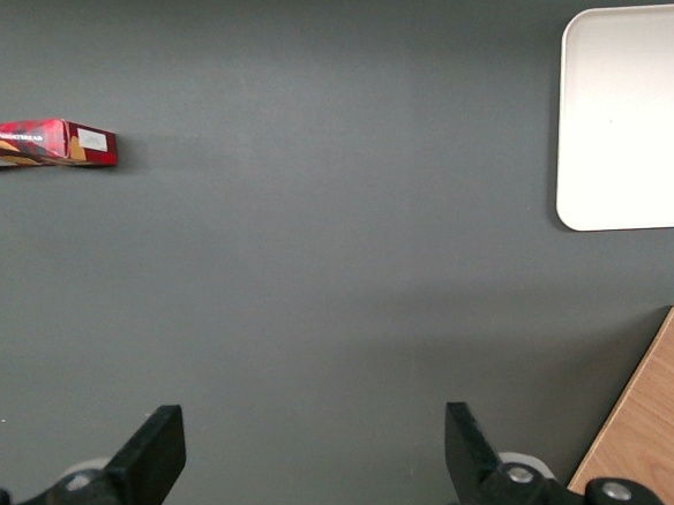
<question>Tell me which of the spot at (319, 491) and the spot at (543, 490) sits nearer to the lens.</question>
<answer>Between the spot at (319, 491) and the spot at (543, 490), the lens is nearest to the spot at (543, 490).</answer>
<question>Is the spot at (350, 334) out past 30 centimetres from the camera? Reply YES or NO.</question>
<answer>YES</answer>
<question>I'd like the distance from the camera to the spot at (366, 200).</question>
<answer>Seen from the camera, the spot at (366, 200) lies at a depth of 58.1 centimetres.</answer>
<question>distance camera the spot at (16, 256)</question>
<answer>The spot at (16, 256) sits 60.9 centimetres from the camera.</answer>
